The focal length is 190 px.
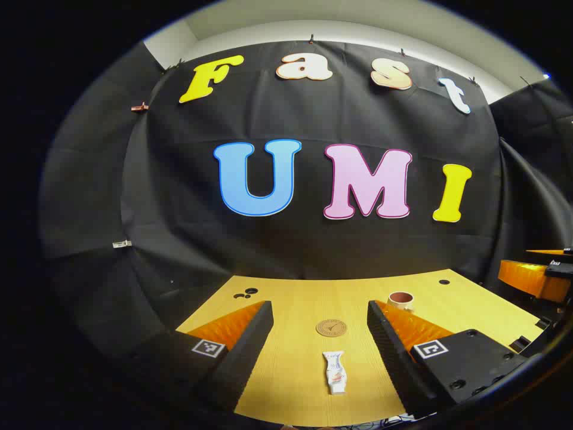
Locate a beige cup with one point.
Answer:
[400,300]

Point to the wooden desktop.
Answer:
[298,370]

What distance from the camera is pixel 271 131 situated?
2.232 ft

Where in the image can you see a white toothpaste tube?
(335,372)

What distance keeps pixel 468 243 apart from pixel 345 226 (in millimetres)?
719

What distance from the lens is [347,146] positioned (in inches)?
25.60

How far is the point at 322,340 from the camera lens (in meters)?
0.402

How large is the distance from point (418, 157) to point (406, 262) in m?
0.540

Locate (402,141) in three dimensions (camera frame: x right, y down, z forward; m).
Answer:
(0.450, -0.344, 0.611)

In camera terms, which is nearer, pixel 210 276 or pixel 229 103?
pixel 229 103

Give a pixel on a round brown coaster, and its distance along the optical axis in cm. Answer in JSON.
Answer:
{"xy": [330, 328], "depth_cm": 45.1}

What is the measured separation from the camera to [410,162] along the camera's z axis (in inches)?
24.64

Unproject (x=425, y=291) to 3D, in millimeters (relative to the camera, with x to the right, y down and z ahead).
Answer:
(557, 362, 571)

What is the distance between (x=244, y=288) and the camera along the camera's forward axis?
725 millimetres

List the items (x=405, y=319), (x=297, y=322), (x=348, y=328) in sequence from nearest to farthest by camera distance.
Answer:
1. (x=405, y=319)
2. (x=348, y=328)
3. (x=297, y=322)

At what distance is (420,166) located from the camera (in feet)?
2.037

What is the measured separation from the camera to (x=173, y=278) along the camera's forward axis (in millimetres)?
723

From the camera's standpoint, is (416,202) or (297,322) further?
(416,202)

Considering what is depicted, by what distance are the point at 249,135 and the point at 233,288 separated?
696 mm

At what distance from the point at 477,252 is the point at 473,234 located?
150 millimetres

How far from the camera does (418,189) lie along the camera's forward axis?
0.643 metres
